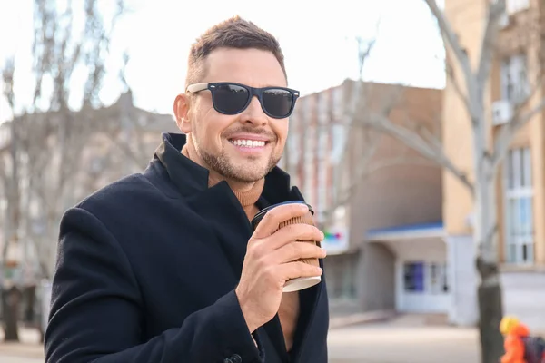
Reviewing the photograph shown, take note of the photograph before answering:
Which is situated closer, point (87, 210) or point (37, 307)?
point (87, 210)

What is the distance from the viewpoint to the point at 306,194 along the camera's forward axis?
4266 cm

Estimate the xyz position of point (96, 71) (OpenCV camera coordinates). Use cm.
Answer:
(-428, -268, 1988)

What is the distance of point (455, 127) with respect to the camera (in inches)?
1213

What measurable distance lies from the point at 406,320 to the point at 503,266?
771cm

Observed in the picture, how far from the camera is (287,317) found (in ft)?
5.83

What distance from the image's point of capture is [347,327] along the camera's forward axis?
107ft

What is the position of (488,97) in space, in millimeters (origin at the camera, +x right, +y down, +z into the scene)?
(7575, -2950, 28688)

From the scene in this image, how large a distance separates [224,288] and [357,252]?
39.0 metres

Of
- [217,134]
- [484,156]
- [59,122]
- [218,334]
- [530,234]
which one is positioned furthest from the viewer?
[530,234]

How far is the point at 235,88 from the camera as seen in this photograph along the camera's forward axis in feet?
5.57

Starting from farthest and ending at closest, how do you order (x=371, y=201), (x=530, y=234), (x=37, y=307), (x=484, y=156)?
1. (x=371, y=201)
2. (x=37, y=307)
3. (x=530, y=234)
4. (x=484, y=156)

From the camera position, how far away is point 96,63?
1992cm

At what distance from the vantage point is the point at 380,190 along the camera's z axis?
4112cm

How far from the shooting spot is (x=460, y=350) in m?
20.0

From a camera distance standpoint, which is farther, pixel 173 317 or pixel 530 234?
pixel 530 234

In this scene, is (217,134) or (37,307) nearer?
(217,134)

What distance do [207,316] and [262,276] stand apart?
130 millimetres

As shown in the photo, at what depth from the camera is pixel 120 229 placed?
1.63 m

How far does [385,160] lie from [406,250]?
15.0 feet

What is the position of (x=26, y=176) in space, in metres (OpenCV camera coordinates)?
(-7.53, -0.15, 25.05)

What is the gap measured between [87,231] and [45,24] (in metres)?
20.9

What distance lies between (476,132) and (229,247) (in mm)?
10365
